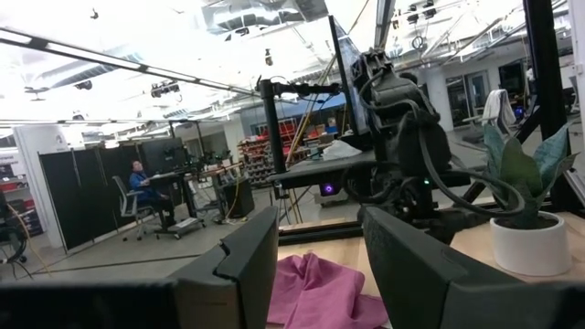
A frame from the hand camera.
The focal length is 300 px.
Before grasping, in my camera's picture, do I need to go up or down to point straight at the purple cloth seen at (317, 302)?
The answer is down.

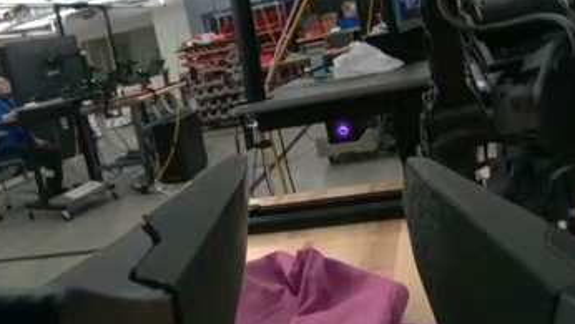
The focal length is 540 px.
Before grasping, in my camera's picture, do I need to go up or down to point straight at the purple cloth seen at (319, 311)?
The answer is down.

